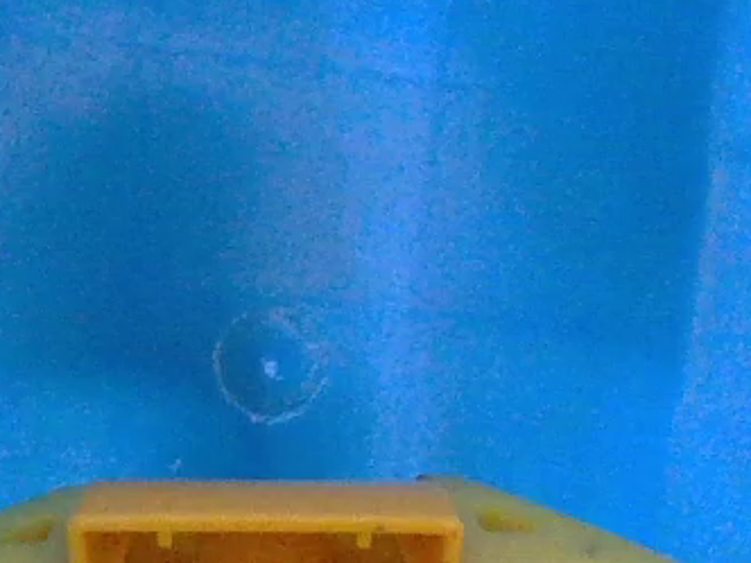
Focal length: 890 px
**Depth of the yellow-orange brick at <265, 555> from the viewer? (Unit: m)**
0.071 m.

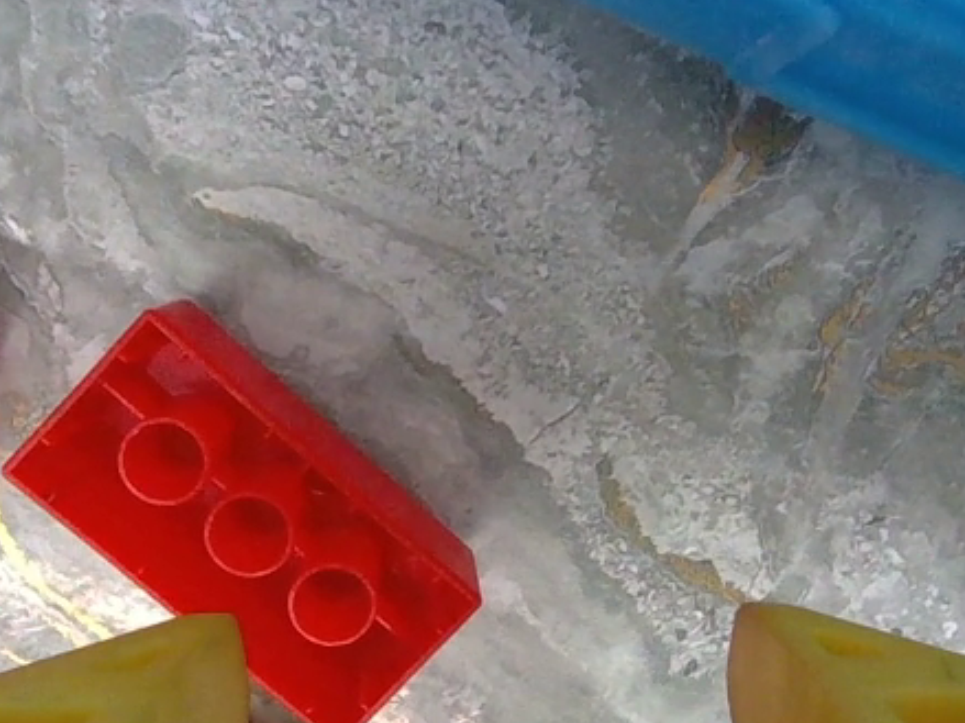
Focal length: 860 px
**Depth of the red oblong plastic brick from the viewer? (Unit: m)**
0.128 m.

